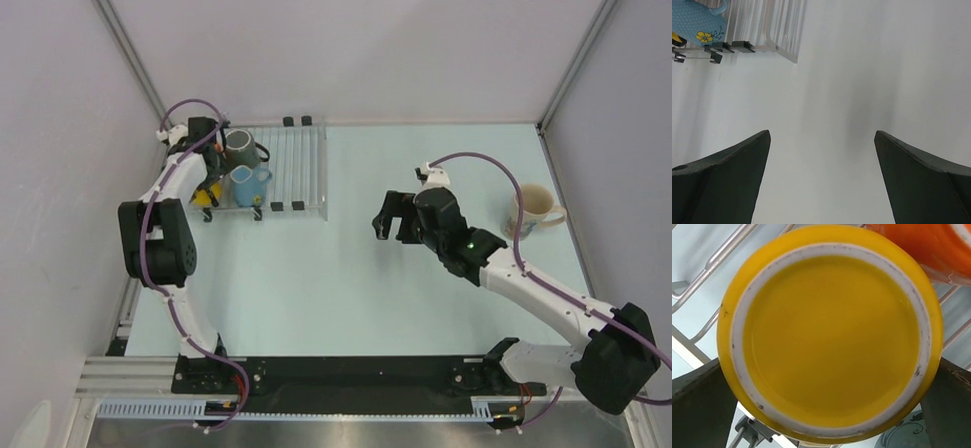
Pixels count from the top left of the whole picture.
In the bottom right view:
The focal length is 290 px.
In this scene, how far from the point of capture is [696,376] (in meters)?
0.110

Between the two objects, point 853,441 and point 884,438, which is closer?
point 853,441

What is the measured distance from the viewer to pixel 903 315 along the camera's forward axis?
3.94 inches

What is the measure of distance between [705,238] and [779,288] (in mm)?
148

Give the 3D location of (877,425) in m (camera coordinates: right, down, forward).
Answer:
(0.020, 0.033, 0.107)

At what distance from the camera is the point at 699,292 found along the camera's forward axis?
22.6 cm

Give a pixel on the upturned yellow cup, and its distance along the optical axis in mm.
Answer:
(828,340), 103 mm

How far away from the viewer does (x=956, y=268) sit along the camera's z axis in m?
0.101

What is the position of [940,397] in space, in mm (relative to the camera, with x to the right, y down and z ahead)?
(45, 23, 109)

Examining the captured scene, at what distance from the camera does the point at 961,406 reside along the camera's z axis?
0.090m

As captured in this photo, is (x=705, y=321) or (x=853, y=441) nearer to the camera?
(x=853, y=441)

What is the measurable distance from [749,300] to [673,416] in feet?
0.139

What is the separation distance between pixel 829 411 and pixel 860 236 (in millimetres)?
63

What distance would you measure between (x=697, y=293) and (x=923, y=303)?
184mm

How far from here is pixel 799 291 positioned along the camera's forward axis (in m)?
0.099

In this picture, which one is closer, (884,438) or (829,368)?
(829,368)

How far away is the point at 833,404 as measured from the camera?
10.8 cm

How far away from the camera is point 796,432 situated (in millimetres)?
109
